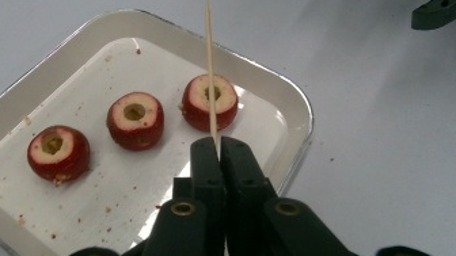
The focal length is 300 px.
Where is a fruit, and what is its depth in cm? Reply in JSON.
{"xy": [59, 148], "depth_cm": 14.9}
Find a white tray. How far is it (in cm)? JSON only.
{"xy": [129, 53], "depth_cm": 19.6}
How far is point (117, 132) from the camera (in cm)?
14.6
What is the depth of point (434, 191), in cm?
15.5
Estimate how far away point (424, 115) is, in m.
0.177
